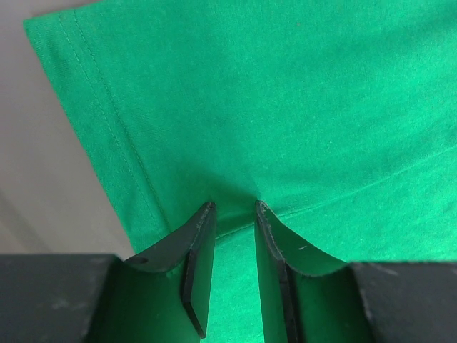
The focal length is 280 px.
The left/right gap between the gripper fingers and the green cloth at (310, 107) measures 3.8 cm to the right.
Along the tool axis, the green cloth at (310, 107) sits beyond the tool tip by 3.5 cm.
